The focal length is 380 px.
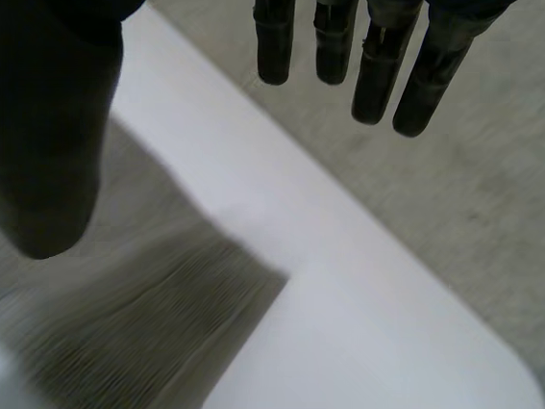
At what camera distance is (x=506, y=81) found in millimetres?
501

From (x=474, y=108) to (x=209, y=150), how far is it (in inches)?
14.37

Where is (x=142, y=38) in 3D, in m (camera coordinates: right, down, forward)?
(-0.198, -0.254, 0.571)

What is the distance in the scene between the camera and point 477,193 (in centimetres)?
55.2

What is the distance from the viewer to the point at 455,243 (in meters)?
0.584

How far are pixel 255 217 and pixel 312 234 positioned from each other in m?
0.088

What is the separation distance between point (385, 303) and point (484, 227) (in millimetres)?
216

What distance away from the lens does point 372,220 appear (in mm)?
610

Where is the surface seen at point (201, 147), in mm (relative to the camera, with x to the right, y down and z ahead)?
(-88, -70, 465)

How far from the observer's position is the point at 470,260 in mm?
581

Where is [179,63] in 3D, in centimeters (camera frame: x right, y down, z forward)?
(-14.6, -21.9, 58.7)

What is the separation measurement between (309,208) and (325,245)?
0.067 meters

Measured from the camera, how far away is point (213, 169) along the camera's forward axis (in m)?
0.451

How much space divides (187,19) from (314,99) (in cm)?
27.6

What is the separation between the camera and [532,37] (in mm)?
478

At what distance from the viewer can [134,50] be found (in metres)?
0.526

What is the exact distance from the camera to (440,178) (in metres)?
0.566

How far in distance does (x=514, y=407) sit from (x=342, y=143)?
1.381 ft
